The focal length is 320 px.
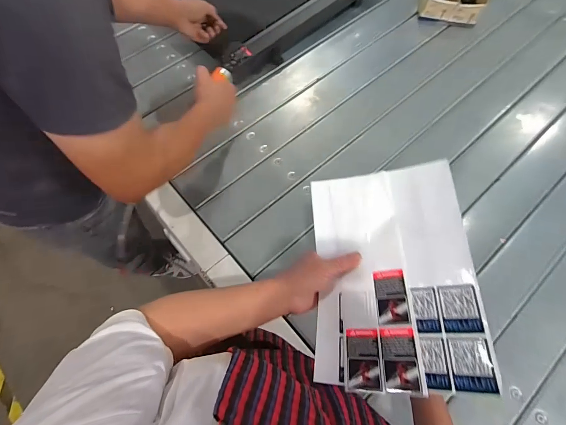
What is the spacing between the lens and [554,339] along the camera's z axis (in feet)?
2.220

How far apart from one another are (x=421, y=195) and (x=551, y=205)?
593mm

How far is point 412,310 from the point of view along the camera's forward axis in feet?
1.199

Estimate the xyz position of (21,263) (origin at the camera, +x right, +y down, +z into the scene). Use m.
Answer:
(-1.129, 0.218, 1.291)

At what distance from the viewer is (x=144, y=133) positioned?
41.0cm

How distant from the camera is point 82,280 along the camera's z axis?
150.9 cm

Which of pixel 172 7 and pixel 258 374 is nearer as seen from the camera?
pixel 258 374

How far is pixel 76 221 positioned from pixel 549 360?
3.231 ft

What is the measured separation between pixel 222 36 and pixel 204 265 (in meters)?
0.777

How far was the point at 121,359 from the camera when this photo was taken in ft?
0.853

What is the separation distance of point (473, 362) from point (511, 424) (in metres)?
0.431

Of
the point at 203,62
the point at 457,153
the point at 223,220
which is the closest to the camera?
the point at 223,220

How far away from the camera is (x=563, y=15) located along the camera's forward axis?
1.162 meters

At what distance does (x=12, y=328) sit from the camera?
1267 millimetres

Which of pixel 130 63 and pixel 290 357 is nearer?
pixel 290 357

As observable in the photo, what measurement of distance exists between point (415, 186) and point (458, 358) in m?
0.202

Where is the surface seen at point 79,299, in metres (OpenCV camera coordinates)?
(-1.008, 0.428, 1.503)

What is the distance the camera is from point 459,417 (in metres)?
0.582

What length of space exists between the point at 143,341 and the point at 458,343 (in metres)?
0.309

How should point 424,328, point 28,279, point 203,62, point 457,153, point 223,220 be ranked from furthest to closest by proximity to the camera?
point 28,279
point 203,62
point 457,153
point 223,220
point 424,328

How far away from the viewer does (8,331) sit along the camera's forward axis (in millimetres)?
1250

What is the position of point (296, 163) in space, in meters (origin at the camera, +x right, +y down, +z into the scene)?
(0.030, -0.119, 0.790)

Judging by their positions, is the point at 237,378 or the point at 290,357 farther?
the point at 290,357
